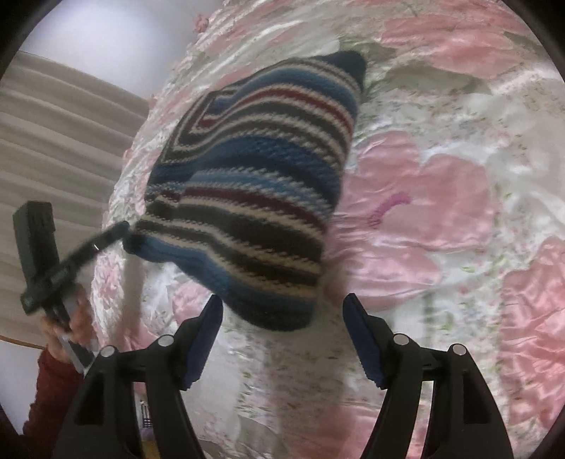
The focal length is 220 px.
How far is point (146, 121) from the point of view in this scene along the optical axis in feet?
1.98

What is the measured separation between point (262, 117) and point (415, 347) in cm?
16.9

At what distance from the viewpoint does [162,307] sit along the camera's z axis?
10.94 inches

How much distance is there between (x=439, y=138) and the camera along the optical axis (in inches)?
5.66

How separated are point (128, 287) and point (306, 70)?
458 mm

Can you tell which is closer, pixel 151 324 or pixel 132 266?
pixel 151 324

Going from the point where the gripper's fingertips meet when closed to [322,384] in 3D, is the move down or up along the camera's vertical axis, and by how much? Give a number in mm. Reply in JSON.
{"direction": "down", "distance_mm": 84}

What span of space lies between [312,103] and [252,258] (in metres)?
0.12

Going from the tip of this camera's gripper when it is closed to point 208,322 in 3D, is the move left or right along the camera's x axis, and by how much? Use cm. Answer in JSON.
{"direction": "left", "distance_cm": 3.7}

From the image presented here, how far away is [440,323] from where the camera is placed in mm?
117

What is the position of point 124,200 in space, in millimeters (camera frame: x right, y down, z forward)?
(-440, -112, 482)

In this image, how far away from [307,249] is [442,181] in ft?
0.43

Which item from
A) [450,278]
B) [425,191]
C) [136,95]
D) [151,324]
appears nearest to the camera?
[450,278]

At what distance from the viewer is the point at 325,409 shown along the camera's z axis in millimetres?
141

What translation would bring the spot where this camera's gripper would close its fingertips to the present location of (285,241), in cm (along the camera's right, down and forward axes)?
(0.1, -3.6, 1.0)

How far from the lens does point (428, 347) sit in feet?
0.38

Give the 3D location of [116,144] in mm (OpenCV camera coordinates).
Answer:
(-910, -527, 849)

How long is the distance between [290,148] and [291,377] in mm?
185

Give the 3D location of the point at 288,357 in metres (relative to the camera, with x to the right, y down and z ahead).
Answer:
(0.006, 0.102, 0.171)

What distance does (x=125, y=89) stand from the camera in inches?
29.81

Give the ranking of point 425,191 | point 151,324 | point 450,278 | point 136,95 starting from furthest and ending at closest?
point 136,95, point 151,324, point 425,191, point 450,278

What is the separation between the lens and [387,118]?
0.584ft

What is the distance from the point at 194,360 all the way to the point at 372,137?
22.9 centimetres

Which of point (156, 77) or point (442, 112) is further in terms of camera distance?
point (156, 77)

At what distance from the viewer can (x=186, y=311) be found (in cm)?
24.7

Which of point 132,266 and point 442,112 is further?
point 132,266

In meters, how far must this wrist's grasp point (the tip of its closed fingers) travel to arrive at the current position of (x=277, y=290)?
0.01
